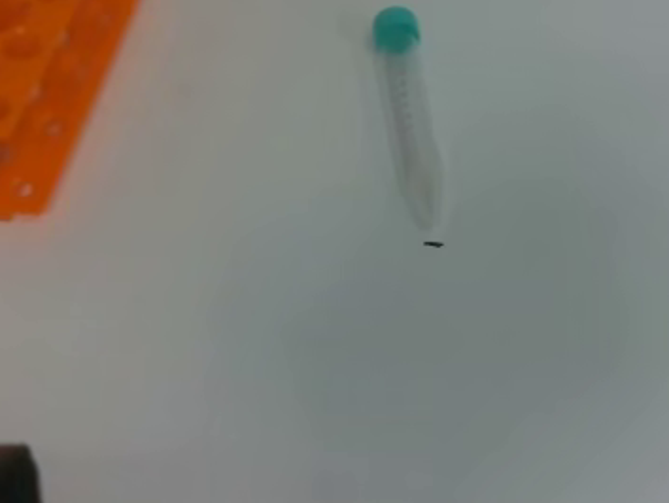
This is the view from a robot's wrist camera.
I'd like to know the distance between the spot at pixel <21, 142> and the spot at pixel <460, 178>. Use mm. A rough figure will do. 183
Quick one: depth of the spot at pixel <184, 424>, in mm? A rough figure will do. 429
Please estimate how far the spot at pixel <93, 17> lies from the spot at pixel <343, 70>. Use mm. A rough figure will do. 113
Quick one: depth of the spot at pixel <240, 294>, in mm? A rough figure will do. 463
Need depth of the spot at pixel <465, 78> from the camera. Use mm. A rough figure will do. 530
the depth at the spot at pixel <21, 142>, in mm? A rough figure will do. 491
